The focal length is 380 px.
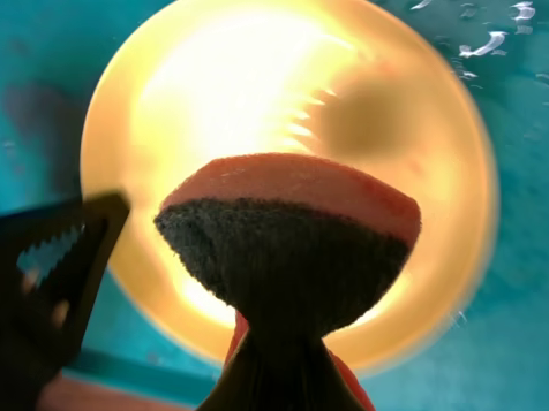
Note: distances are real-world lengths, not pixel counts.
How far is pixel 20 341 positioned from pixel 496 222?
202 millimetres

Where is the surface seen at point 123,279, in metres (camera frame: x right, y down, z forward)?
(-0.084, 0.041, 0.210)

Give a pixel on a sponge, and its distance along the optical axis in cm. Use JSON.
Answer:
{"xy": [290, 246], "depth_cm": 6.8}

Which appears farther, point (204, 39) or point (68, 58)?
point (68, 58)

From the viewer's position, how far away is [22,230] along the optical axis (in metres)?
0.148

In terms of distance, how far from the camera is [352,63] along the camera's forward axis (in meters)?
0.156

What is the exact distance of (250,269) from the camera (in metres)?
0.071

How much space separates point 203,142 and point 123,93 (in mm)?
42

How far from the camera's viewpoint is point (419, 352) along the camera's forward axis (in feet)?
0.661

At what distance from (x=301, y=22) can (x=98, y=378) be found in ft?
0.915

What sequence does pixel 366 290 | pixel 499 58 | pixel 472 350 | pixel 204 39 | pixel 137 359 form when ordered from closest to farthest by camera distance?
pixel 366 290
pixel 499 58
pixel 204 39
pixel 472 350
pixel 137 359

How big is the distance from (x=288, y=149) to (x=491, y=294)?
4.72 inches

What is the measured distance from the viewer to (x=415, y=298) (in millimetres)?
187

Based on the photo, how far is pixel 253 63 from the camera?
16.7 centimetres

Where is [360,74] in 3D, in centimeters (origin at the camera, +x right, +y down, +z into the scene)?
(3.6, -5.5, 15.6)

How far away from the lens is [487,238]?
16.8 centimetres

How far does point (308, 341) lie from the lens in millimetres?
76

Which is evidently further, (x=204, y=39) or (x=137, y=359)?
(x=137, y=359)
